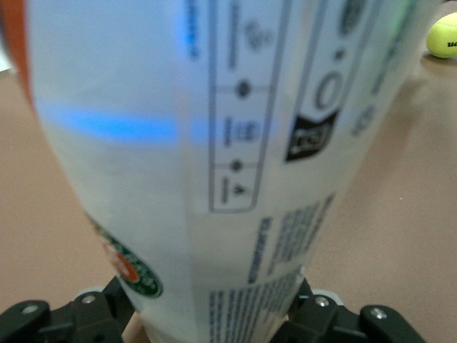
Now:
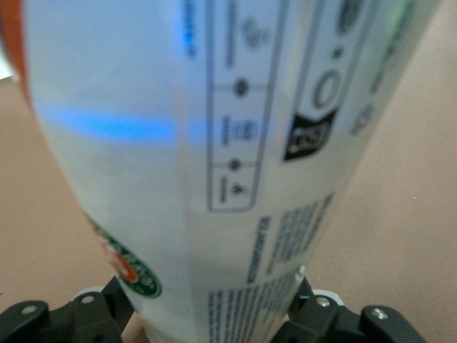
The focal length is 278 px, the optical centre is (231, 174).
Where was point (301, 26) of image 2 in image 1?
moved
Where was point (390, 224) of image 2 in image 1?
[376, 225]
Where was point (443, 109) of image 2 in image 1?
[432, 111]
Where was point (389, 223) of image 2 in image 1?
[375, 224]
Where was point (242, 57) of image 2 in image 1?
moved
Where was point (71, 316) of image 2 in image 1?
on the gripper
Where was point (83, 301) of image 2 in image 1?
on the gripper
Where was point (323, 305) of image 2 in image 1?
on the gripper
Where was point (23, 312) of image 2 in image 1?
on the gripper
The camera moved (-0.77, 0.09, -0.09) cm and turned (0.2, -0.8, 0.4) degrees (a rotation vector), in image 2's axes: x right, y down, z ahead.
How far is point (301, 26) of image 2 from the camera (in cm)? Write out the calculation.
Same point in image 1: it moved, so can't triangulate
Estimated depth: about 4.1 cm
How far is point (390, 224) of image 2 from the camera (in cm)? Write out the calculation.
Same point in image 1: (376, 225)
Lens distortion: small
Corrected for the turn = (376, 225) rotated by (-0.2, 0.8, -0.4) degrees = (381, 225)
Parallax in x = 381 - 390 = -9 px, too small to triangulate
Estimated depth: about 21.8 cm
